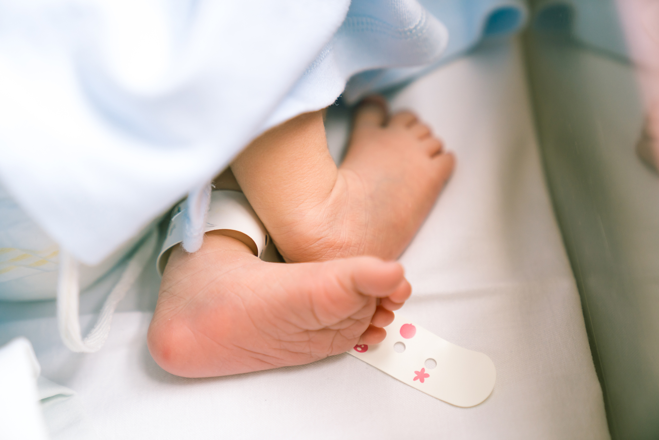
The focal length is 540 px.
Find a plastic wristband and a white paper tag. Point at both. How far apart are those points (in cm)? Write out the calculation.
Plastic wristband: at (217, 219), depth ≈ 16.7 cm
White paper tag: at (431, 363), depth ≈ 16.5 cm
Gap across the image ≈ 7.9 cm
Depth gap = 16.7 - 16.5 = 0.2 cm
Total distance = √(gap across the image² + depth gap²) = √(7.9² + 0.2²) = 7.9 cm
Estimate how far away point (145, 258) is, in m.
0.18
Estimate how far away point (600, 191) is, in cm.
18.0
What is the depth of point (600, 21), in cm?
19.0
